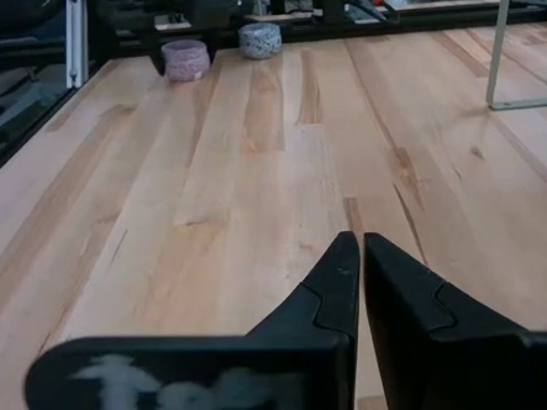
Question: Suppose a toy car drives from the pale patterned holder seen at (187, 58) straight to the photo's left side. Does it have to cross the middle of the photo?
A. yes
B. no
Answer: B.

Question: Panning which way, right or left, would be sensible if you want the pale patterned holder seen at (187, 58) centred in the shot?
A. right
B. left
Answer: B.

